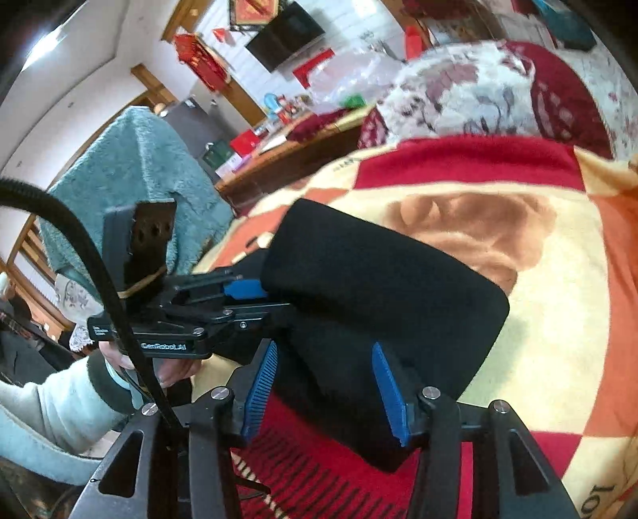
The image puts the spot at pixel (400,321) at a depth of 0.12 m.
Looking at the spot at pixel (162,135) and the spot at pixel (256,420), the one further back is the spot at pixel (162,135).
The spot at pixel (416,409) has a depth from the camera of 0.07 m.
In the real scene, the spot at pixel (152,306) and the spot at pixel (256,420) are separated by 0.13 m, point to point.
Comparing the spot at pixel (213,122) and the spot at pixel (316,469), the smaller distance from the camera belongs to the spot at pixel (316,469).
